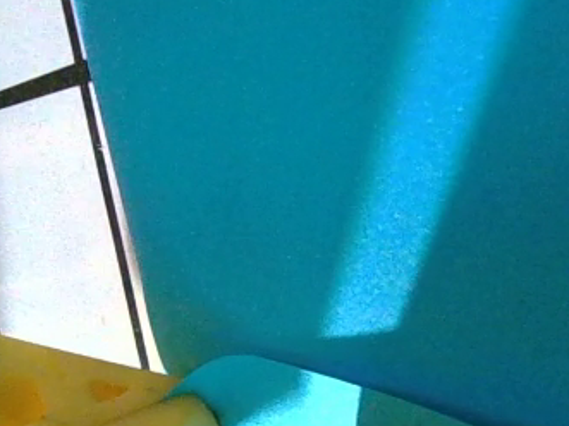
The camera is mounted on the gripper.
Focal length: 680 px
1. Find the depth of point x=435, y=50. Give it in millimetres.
Somewhere near 67 mm.
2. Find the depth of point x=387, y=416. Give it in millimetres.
Somewhere near 83 mm.
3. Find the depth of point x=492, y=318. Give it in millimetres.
Somewhere near 68 mm.
